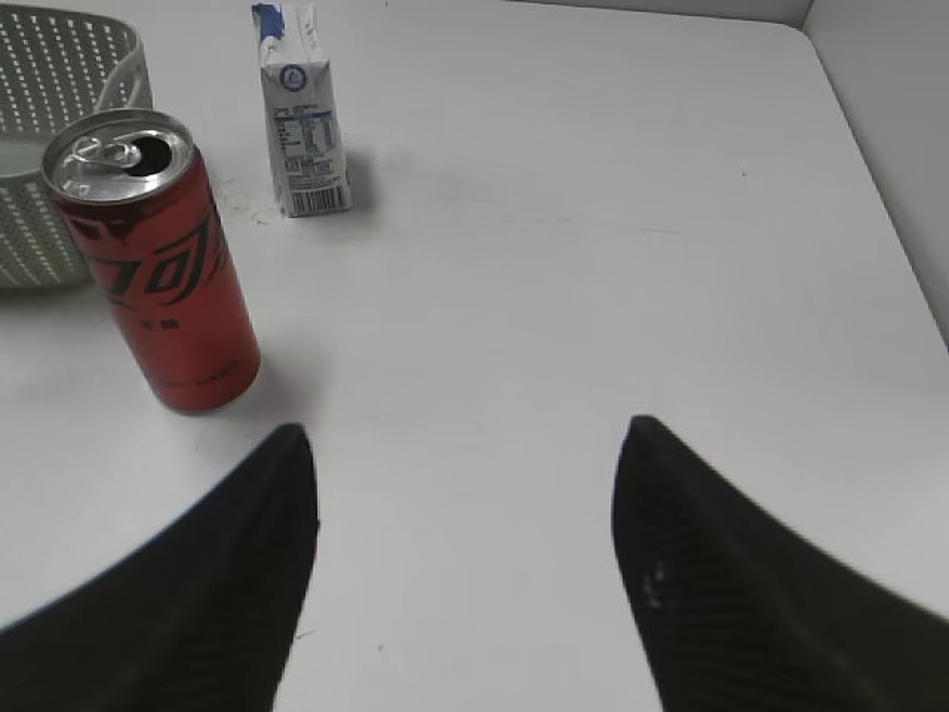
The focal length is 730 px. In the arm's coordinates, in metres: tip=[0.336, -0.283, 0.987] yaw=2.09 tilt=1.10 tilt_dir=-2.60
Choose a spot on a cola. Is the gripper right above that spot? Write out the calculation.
Cola: pixel (153, 267)
Spot straight below the gripper: below the image
Gap right in the image ≈ -0.126 m
Gap up in the image ≈ 0.145 m
Image right, in the arm's axes = (cos(yaw), sin(yaw)) = (cos(2.09), sin(2.09)) = (-0.496, 0.868)
Image up, in the arm's axes = (-sin(yaw), cos(yaw)) = (-0.868, -0.496)
Move = gap right × image right + gap up × image up = -0.126 × (-0.496, 0.868) + 0.145 × (-0.868, -0.496) = (-0.063, -0.181) m
Target = tip + move = (0.336, -0.283) + (-0.063, -0.181) = (0.273, -0.464) m
Distance to move = √((-0.063)² + (-0.181)²) = 0.192 m
Lined up (within 0.02 m)? 0.192 ≥ 0.02, so no
